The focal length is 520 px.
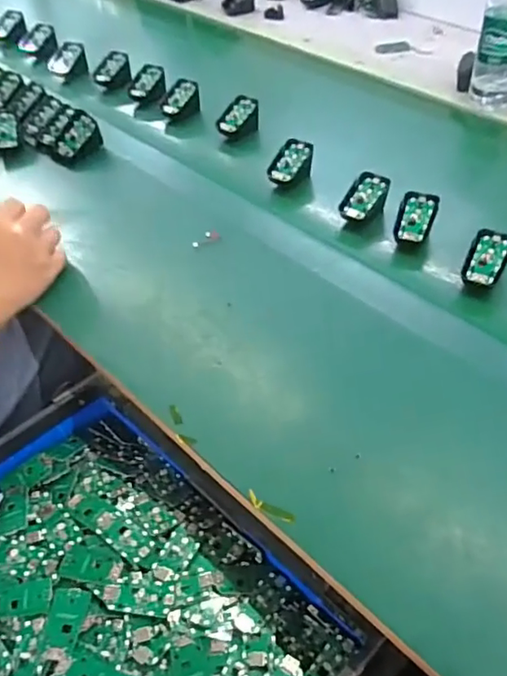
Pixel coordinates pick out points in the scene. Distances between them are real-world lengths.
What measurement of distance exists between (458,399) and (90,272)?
450mm

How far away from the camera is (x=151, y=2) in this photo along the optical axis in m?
1.406

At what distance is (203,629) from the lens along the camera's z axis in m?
0.451

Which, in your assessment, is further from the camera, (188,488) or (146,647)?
(188,488)

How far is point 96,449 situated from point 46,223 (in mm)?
272

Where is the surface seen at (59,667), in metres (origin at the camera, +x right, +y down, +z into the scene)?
(-0.171, 0.291, 0.430)

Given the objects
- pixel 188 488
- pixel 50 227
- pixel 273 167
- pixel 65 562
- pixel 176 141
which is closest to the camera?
pixel 65 562

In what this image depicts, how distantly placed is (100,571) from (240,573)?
13.6cm

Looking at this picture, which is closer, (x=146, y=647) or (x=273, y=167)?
(x=146, y=647)

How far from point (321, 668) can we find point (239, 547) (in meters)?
0.141

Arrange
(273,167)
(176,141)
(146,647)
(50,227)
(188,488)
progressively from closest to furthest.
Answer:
(146,647) < (188,488) < (50,227) < (273,167) < (176,141)

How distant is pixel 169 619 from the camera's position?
45.8 cm

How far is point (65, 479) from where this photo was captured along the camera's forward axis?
585 millimetres

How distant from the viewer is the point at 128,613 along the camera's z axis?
45.2cm

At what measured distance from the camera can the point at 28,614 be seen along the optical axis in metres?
0.470

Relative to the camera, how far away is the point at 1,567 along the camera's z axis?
1.667 ft

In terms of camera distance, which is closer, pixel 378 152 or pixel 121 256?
pixel 121 256

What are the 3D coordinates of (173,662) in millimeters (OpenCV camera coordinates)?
(-73, 294, 433)

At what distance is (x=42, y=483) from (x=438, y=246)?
2.529 ft

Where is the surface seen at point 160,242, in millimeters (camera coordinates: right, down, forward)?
(-111, -111, 693)

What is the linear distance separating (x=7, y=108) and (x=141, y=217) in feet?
1.141

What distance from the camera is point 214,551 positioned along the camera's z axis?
50.4cm

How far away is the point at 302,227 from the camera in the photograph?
709 mm
